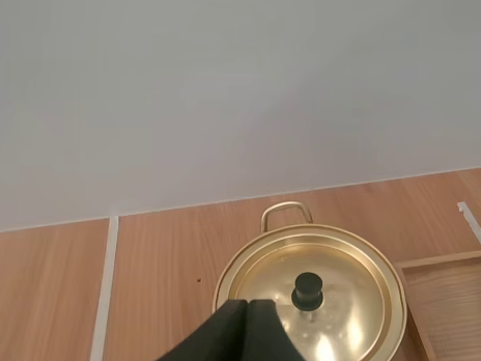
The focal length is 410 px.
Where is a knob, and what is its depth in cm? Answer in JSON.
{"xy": [308, 292], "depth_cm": 33.3}
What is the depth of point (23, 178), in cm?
45.3
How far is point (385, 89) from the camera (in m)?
0.45
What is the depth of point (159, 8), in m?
0.34
